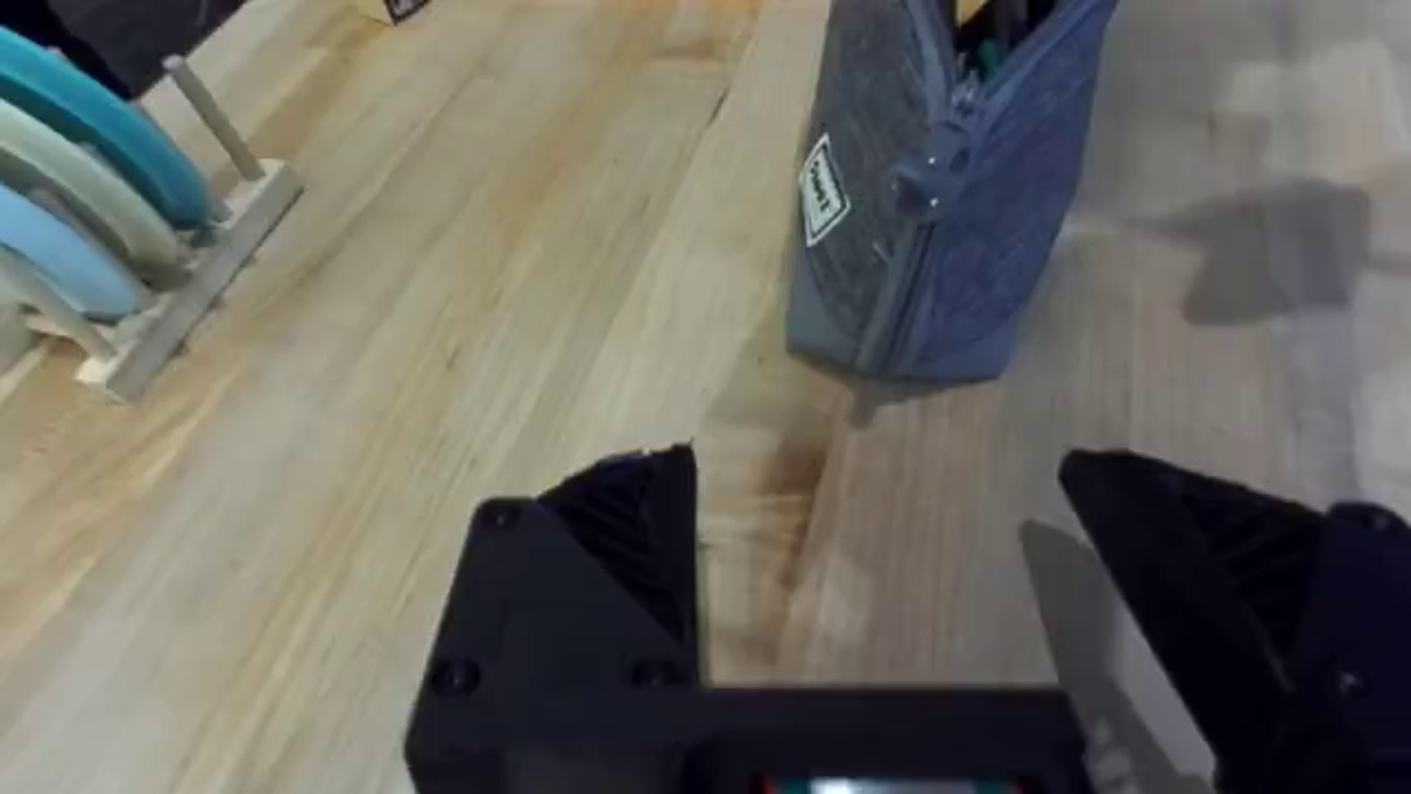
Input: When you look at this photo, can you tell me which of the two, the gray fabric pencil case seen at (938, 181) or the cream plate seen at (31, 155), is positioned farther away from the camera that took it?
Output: cream plate
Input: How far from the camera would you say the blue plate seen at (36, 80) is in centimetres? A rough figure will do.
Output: 26
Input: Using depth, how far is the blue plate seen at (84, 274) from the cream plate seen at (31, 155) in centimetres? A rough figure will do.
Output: 4
